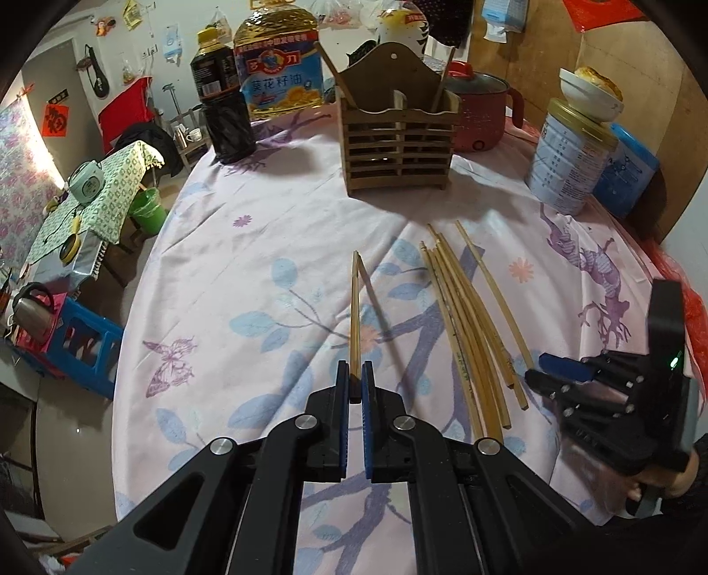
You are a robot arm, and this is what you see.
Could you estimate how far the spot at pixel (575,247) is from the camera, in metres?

0.299

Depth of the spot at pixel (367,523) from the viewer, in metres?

0.155

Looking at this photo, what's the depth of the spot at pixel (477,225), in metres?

0.313

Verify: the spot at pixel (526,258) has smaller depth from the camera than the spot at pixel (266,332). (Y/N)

N

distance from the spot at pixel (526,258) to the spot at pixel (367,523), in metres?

0.322

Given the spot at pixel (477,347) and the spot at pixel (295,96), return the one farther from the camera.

spot at pixel (295,96)

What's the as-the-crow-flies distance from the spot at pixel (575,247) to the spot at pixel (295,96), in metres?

0.543

